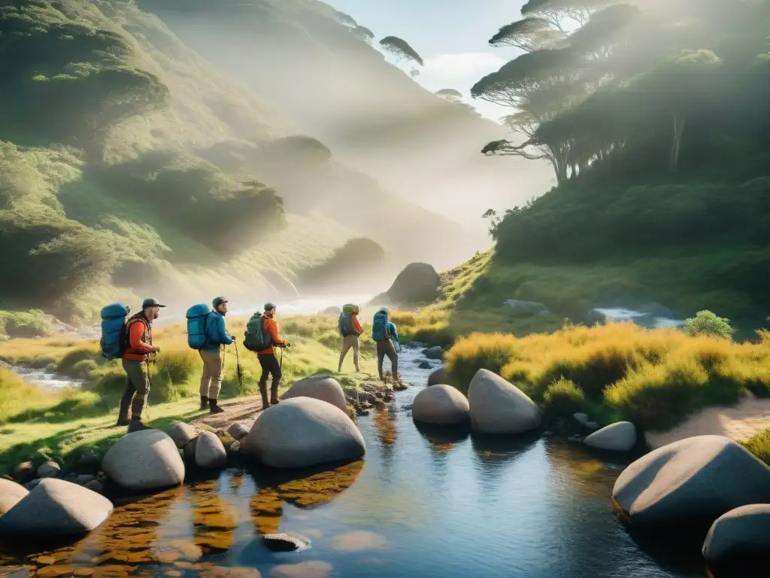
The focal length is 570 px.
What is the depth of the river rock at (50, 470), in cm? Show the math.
Edge pixels: (36, 470), (60, 470)
True size ≈ 38.9 cm
Apparent size = 60 - 36 = 24 px
Depth = focal length × true size / apparent size = 570 × 38.9 / 24 = 923.9 cm
